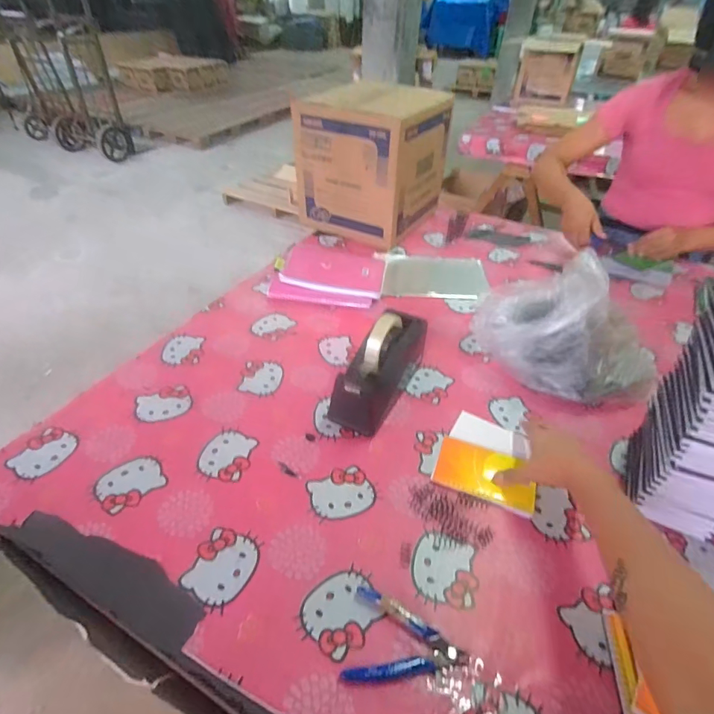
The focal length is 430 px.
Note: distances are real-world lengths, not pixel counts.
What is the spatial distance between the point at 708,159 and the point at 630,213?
0.195m

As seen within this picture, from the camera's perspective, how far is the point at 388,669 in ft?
1.388

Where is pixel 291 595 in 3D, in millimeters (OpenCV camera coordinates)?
(-72, 262, 476)

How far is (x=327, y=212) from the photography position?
3.790ft

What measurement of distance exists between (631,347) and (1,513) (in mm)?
959

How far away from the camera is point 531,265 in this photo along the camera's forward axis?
106.7 centimetres

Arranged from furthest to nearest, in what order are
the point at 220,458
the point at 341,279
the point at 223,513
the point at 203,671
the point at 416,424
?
the point at 341,279 > the point at 416,424 > the point at 220,458 > the point at 223,513 > the point at 203,671

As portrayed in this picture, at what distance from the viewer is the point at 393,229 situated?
1.072m

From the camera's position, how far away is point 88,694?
115.0 centimetres

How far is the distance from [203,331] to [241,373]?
5.98 inches

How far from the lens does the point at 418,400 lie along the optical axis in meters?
0.710

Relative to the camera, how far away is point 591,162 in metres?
1.903

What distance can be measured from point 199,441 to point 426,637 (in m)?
0.389

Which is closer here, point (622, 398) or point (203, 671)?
point (203, 671)

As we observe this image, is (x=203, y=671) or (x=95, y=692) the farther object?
(x=95, y=692)

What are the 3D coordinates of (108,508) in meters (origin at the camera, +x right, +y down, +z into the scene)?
(-0.314, 0.192, 0.547)

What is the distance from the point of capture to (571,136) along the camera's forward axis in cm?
117.4

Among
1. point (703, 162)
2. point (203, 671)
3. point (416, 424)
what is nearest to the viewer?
point (203, 671)

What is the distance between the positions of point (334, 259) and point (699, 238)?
861mm

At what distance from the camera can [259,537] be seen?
0.525 meters

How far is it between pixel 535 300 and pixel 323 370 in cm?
38.0

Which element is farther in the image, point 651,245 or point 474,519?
point 651,245

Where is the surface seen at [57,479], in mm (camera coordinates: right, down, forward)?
(-402, 164, 581)
